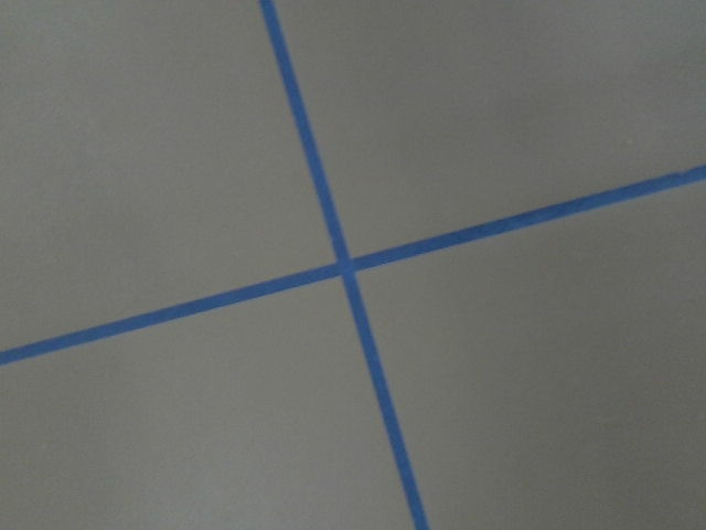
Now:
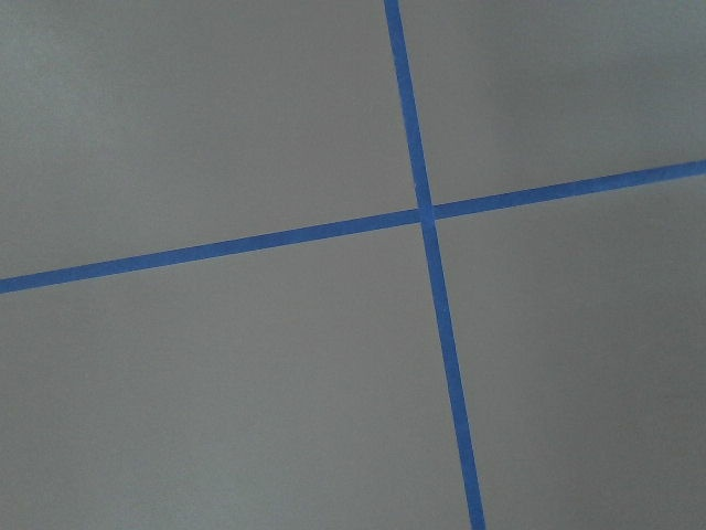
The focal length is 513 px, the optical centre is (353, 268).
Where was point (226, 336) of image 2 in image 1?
[197, 350]
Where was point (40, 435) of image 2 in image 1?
[21, 459]
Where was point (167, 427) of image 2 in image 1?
[145, 444]
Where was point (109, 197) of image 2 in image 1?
[68, 217]
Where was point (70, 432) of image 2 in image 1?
[50, 454]
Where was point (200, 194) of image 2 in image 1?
[159, 208]
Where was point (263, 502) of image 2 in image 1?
[246, 512]
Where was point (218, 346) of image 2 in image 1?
[190, 360]
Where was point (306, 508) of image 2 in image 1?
[289, 515]
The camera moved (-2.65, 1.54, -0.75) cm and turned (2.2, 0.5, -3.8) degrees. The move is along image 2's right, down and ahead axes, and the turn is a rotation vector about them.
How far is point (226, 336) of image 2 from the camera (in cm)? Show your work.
Same point in image 1: (197, 350)
Lens distortion: small
Without the rotation = (197, 350) rotated by (-2.2, -0.5, 3.8) degrees = (185, 360)
Parallax in x = 185 - 226 = -41 px
Pixels from centre = 185 - 353 = -168 px
Depth = (focal length × move right - pixels from centre × move ahead) / parallax = (513 × (-2.65) - (-168) × (-0.75)) / (-41) = (-1359.45 - 126) / (-41) = -1485.45 / (-41) = 36.2 cm
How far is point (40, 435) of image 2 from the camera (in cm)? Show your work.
Same point in image 1: (21, 459)
Lens distortion: small
Without the rotation = (21, 459) rotated by (-2.2, -0.5, 3.8) degrees = (-3, 460)
Parallax in x = -3 - 40 = -43 px
Pixels from centre = -3 - 353 = -356 px
Depth = (focal length × move right - pixels from centre × move ahead) / parallax = (513 × (-2.65) - (-356) × (-0.75)) / (-43) = (-1359.45 - 267) / (-43) = -1626.45 / (-43) = 37.8 cm
